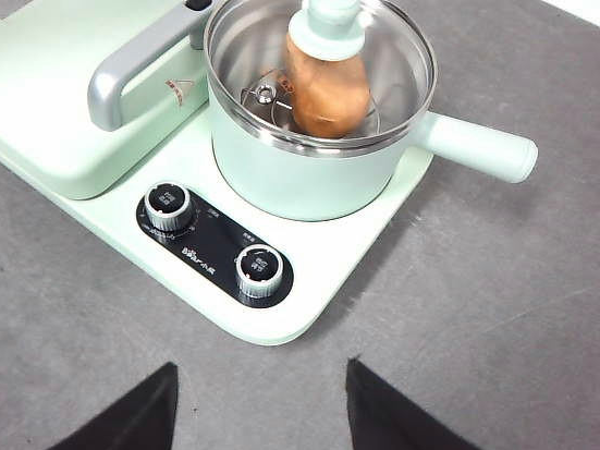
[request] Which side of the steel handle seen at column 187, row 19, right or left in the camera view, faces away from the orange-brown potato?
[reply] left
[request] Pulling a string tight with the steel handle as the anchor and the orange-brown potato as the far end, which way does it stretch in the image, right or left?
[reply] right
